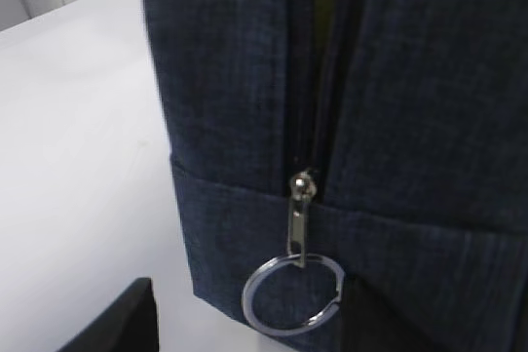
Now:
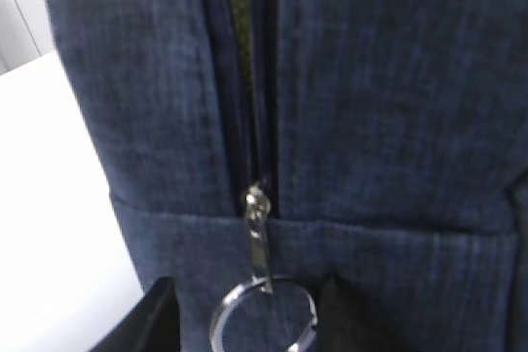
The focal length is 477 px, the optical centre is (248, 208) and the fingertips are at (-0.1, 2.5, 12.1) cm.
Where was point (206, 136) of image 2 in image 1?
[268, 119]
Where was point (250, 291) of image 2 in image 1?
[284, 263]
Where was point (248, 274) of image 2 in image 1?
[285, 248]
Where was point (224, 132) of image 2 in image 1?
[286, 116]
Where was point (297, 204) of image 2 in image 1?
[342, 194]
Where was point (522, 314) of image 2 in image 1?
out of view
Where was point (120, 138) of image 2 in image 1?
[190, 113]
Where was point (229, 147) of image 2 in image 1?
[288, 131]
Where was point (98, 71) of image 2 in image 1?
[180, 51]
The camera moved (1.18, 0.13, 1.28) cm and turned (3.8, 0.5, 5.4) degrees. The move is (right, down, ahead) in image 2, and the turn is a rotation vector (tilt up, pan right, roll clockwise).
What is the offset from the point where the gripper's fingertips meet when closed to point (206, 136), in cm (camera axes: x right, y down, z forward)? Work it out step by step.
Same point in image 1: (268, 119)
Lens distortion: small
Without the rotation = (268, 119) rotated by (-3.8, -0.5, -5.4) degrees = (257, 150)
Parallax in x = 257 - 206 = 51 px
Pixels from centre = 257 - 248 = 9 px
Depth = (focal length × move right - pixels from centre × move ahead) / parallax = (477 × 1.18 - 9 × 1.28) / 51 = (562.86 - 11.52) / 51 = 551.34 / 51 = 10.8 cm
Right of the camera = (x - centre x) × depth / focal length = (206 - 248) × 10.8 / 477 = -1.0 cm
Down from the camera = (y - centre y) × depth / focal length = (136 - 208) × 10.8 / 477 = -1.6 cm
Offset = (right, down, depth) - fingertips = (-1.0, -1.6, 10.8) - (-0.1, 2.5, 12.1) = (-0.9, -4.1, -1.3) cm
Between the fingers? no
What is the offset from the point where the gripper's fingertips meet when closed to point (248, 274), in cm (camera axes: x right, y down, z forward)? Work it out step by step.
Same point in image 1: (285, 248)
Lens distortion: small
Without the rotation = (285, 248) rotated by (-3.8, -0.5, -5.4) degrees = (286, 276)
Parallax in x = 286 - 248 = 38 px
Pixels from centre = 286 - 248 = 38 px
Depth = (focal length × move right - pixels from centre × move ahead) / parallax = (477 × 1.18 - 38 × 1.28) / 38 = (562.86 - 48.64) / 38 = 514.22 / 38 = 13.5 cm
Right of the camera = (x - centre x) × depth / focal length = (248 - 248) × 13.5 / 477 = 0.0 cm
Down from the camera = (y - centre y) × depth / focal length = (274 - 208) × 13.5 / 477 = 1.9 cm
Offset = (right, down, depth) - fingertips = (0.0, 1.9, 13.5) - (-0.1, 2.5, 12.1) = (0.1, -0.6, 1.4) cm
Between the fingers? no
